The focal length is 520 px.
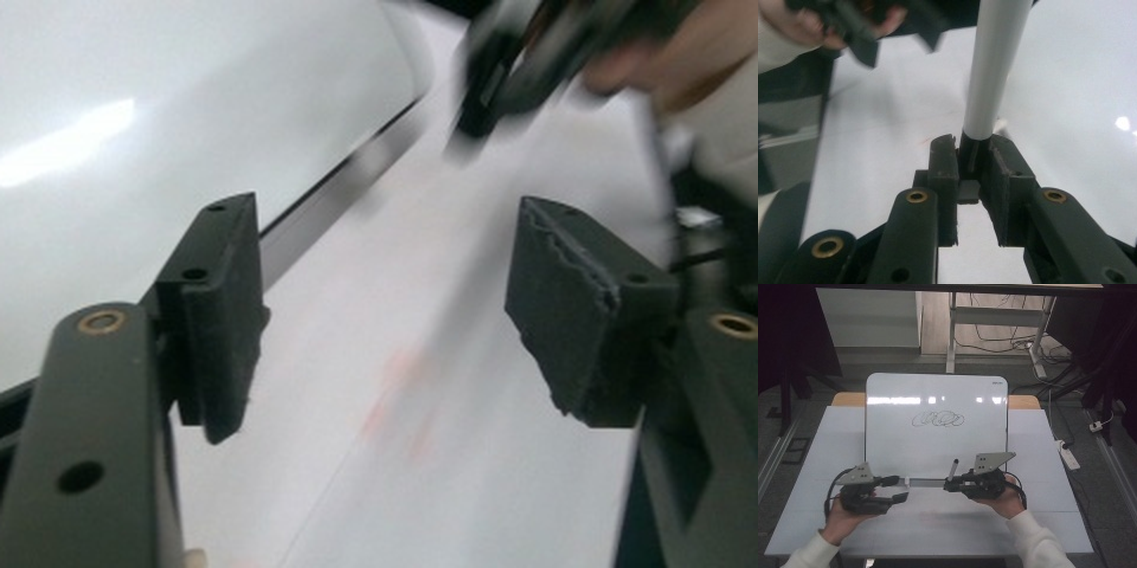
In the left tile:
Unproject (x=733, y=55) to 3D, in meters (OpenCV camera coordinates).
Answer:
(0.167, -0.108, 0.249)

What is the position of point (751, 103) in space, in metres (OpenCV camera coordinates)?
(0.188, -0.091, 0.266)

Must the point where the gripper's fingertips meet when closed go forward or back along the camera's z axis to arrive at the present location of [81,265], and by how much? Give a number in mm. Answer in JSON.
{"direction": "forward", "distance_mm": 65}

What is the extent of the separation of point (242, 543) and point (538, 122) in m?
0.391

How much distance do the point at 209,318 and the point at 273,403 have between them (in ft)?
0.473

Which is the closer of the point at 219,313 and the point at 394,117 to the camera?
the point at 219,313

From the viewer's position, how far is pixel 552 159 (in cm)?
40.4

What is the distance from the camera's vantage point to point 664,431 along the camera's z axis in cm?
7.9

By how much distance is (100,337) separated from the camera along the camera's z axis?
0.233ft

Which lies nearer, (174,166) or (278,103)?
(174,166)

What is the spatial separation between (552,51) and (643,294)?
0.396ft

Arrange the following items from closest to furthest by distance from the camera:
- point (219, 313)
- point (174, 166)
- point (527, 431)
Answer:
point (219, 313), point (174, 166), point (527, 431)

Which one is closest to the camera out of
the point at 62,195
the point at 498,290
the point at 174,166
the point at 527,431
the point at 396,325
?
the point at 62,195

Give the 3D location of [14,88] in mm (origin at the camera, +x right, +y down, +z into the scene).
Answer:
(-123, -66, 166)

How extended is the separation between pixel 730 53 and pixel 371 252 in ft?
0.645

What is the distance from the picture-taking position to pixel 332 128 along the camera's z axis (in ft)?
0.910

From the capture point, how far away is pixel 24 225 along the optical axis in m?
0.162

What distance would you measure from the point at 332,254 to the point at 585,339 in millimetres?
202

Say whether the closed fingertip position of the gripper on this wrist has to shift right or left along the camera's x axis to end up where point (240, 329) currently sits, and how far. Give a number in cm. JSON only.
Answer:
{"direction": "left", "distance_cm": 2.4}

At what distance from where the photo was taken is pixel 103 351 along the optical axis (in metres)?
0.068

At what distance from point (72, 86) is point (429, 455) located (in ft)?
0.651

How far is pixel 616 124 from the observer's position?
1.555ft

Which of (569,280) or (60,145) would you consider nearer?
(569,280)

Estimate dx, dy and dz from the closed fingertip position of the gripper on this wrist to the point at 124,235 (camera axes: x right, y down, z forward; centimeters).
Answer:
(-9.4, -1.3, 7.8)

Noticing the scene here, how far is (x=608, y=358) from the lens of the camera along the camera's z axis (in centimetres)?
8.3

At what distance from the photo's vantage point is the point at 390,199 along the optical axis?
0.319 metres

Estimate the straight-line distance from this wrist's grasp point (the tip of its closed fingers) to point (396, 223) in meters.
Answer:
0.202
